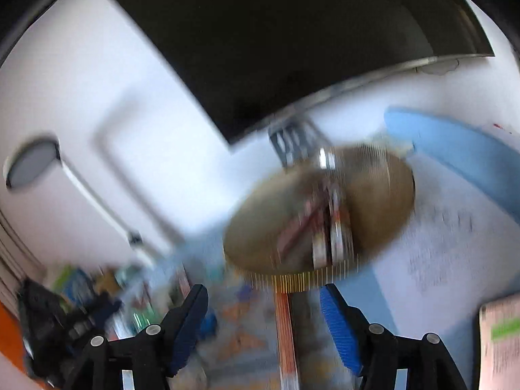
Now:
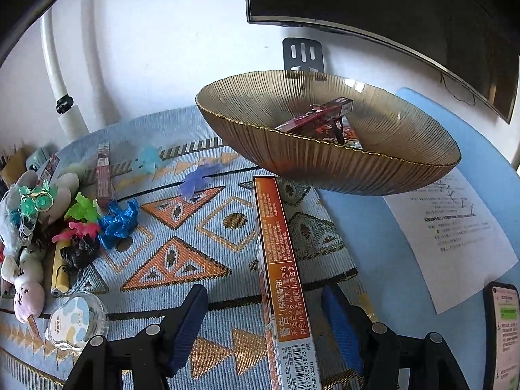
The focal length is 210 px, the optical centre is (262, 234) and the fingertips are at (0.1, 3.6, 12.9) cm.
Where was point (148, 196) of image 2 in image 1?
[220, 302]
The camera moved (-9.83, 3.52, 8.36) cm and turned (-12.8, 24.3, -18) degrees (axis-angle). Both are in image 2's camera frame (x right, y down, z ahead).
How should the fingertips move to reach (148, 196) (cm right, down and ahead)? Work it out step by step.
Same point in image 1: (220, 302)
Lens distortion: too large to triangulate
Estimated depth ≈ 18.6 cm
Right of the camera ≈ -11.5 cm
Down from the camera ≈ -3.8 cm
Offset = (right, down, depth) − fingertips = (-11.5, -3.8, 18.6) − (0.1, 3.6, 12.9) = (-11.6, -7.4, 5.7) cm
Between the fingers? no
